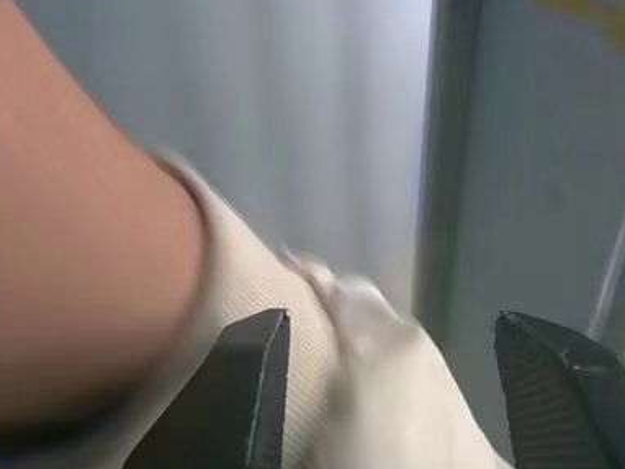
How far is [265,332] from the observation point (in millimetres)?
86

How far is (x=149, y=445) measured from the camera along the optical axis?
0.229ft

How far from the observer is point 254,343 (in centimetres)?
8.3

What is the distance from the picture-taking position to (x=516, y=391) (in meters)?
0.096

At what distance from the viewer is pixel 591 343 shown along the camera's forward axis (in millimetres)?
84
